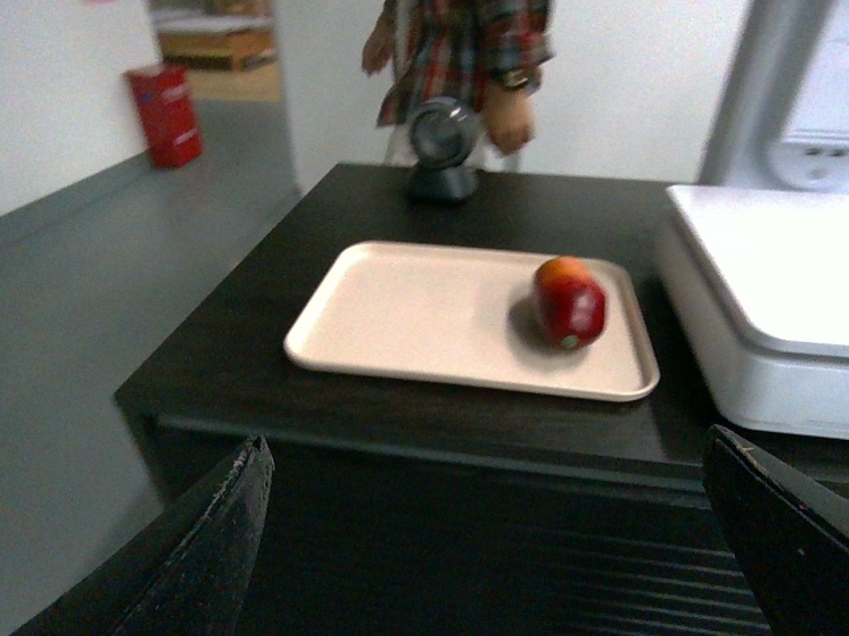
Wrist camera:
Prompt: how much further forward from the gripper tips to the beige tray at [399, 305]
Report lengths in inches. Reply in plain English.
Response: Looks like 15.0 in.

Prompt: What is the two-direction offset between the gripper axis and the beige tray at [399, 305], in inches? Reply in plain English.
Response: It's 1.7 in left and 6.8 in down in the gripper's frame.

